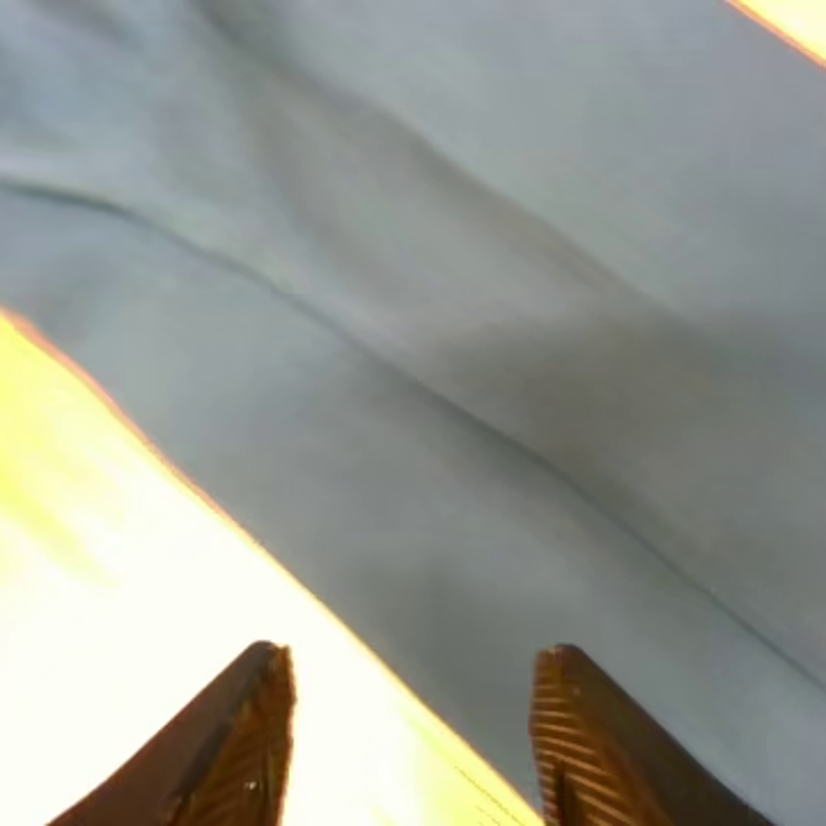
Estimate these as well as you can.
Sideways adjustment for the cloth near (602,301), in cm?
right 4.6 centimeters
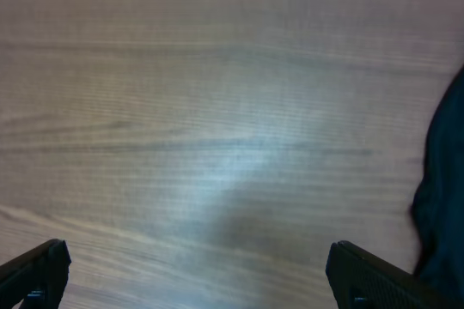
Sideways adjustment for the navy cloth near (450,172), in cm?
right 23.1 centimeters
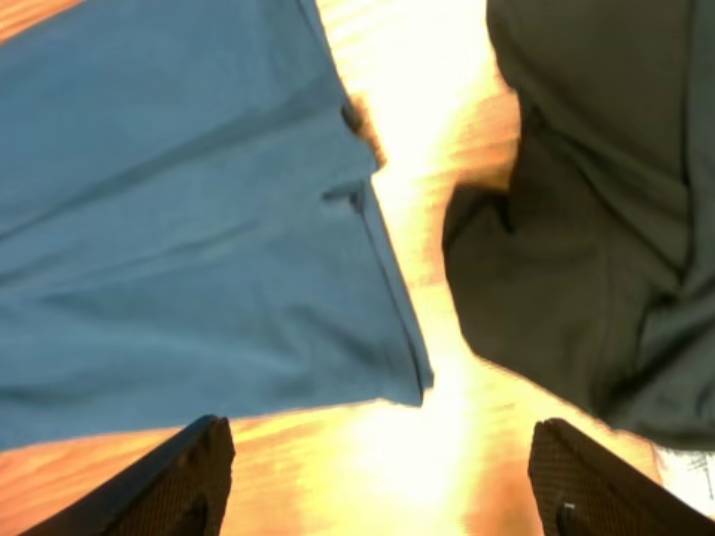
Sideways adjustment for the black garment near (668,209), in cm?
right 15.4 centimeters
